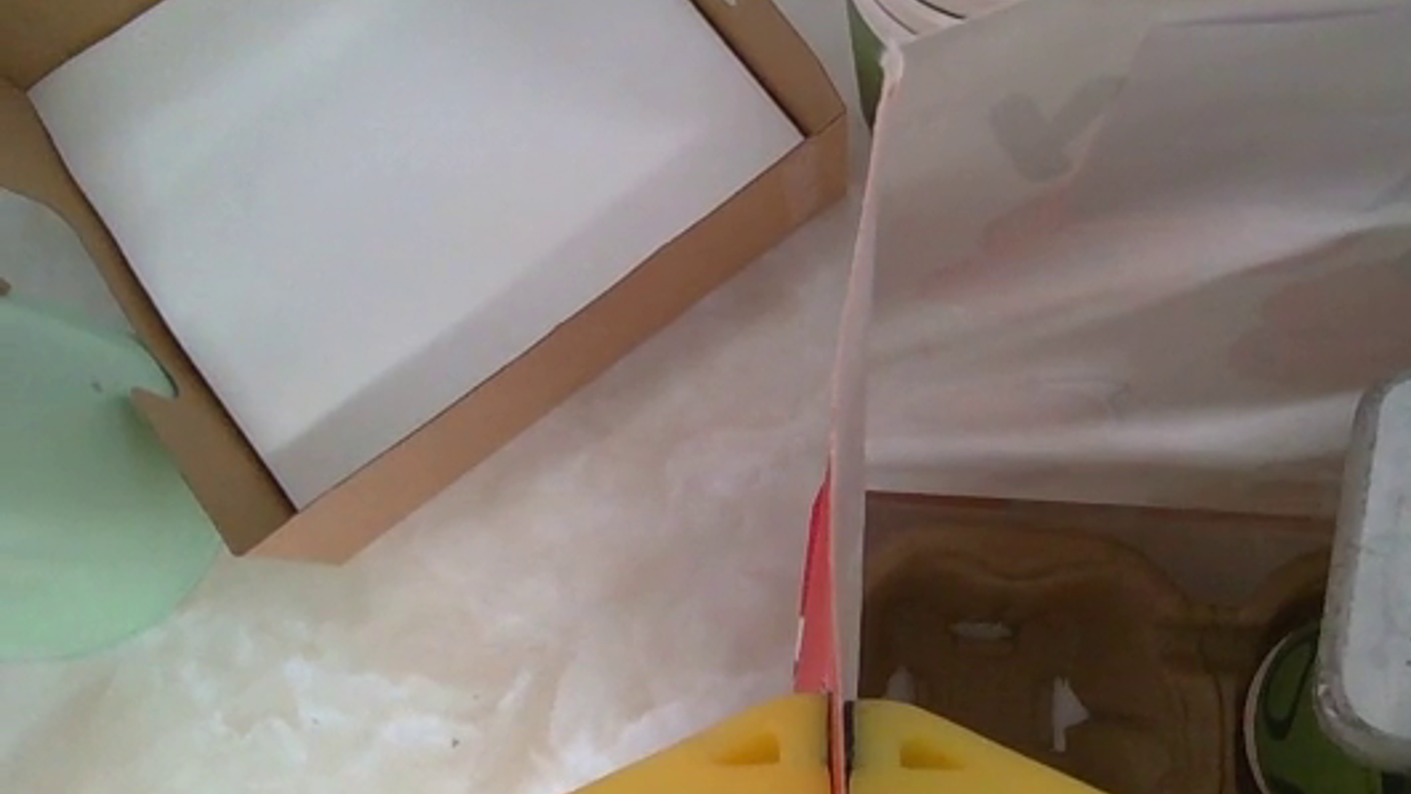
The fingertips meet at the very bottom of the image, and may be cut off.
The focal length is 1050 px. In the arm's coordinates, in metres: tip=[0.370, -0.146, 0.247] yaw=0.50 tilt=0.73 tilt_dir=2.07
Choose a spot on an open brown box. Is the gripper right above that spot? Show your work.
Open brown box: at (626, 326)
Spot straight below the gripper: (835, 692)
Offset right in the picture ≈ -0.064 m
Offset up in the picture ≈ 0.106 m
Picture right, in the arm's axes = (cos(yaw), sin(yaw)) = (cos(0.50), sin(0.50)) = (0.878, 0.479)
Picture up, in the arm's axes = (-sin(yaw), cos(yaw)) = (-0.479, 0.878)
Move = offset right × picture right + offset up × picture up = -0.064 × (0.878, 0.479) + 0.106 × (-0.479, 0.878) = (-0.107, 0.062) m
Target = tip + move = (0.370, -0.146) + (-0.107, 0.062) = (0.263, -0.084) m
Length of the move = √((-0.107)² + 0.062²) = 0.124 m
Lined up (within 0.02 m)? 0.124 ≥ 0.02, so no
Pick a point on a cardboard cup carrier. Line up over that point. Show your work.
Cardboard cup carrier: at (1026, 646)
Spot straight below the gripper: (835, 692)
Offset right in the picture ≈ 0.054 m
Offset up in the picture ≈ 0.014 m
Picture right, in the arm's axes = (cos(yaw), sin(yaw)) = (cos(0.50), sin(0.50)) = (0.878, 0.479)
Picture up, in the arm's axes = (-sin(yaw), cos(yaw)) = (-0.479, 0.878)
Move = offset right × picture right + offset up × picture up = 0.054 × (0.878, 0.479) + 0.014 × (-0.479, 0.878) = (0.041, 0.038) m
Target = tip + move = (0.370, -0.146) + (0.041, 0.038) = (0.411, -0.108) m
Length of the move = √(0.041² + 0.038²) = 0.056 m
Lined up to begin with (within 0.02 m)? 0.056 ≥ 0.02, so no
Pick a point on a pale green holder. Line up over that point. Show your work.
Pale green holder: at (67, 502)
Spot straight below the gripper: (835, 692)
Offset right in the picture ≈ -0.198 m
Offset up in the picture ≈ 0.046 m
Picture right, in the arm's axes = (cos(yaw), sin(yaw)) = (cos(0.50), sin(0.50)) = (0.878, 0.479)
Picture up, in the arm's axes = (-sin(yaw), cos(yaw)) = (-0.479, 0.878)
Move = offset right × picture right + offset up × picture up = -0.198 × (0.878, 0.479) + 0.046 × (-0.479, 0.878) = (-0.196, -0.054) m
Target = tip + move = (0.370, -0.146) + (-0.196, -0.054) = (0.174, -0.200) m
Length of the move = √((-0.196)² + (-0.054)²) = 0.203 m
Lined up to begin with (within 0.02 m)? 0.203 ≥ 0.02, so no
